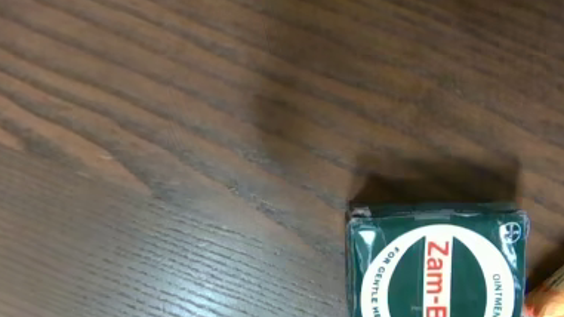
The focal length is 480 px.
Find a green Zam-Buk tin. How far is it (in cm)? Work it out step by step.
Position in the image: (434, 254)
Endpoints: (348, 288), (521, 288)
Size in pixels = 521 - 348 = 173 px
Physical size ~ 6.1 cm
Depth = focal length * physical size / size in pixels = 480 * 6.1 / 173 = 16.9 cm
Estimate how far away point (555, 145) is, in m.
0.18
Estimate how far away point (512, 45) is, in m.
0.18
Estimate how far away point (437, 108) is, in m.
0.19
